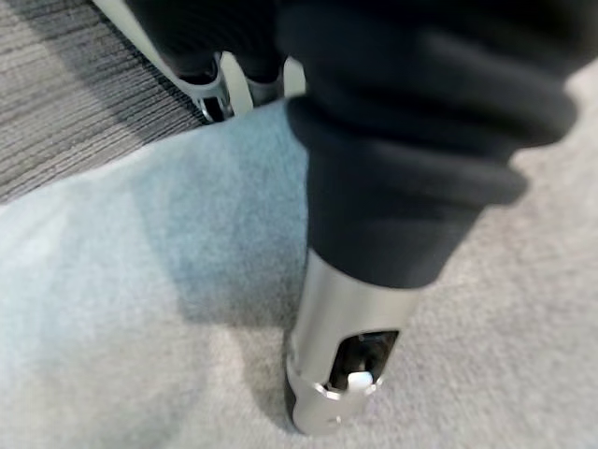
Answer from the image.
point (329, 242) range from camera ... 67mm.
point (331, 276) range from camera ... 69mm.
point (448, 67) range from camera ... 45mm.
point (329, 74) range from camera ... 52mm.
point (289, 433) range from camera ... 92mm.
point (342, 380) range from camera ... 79mm.
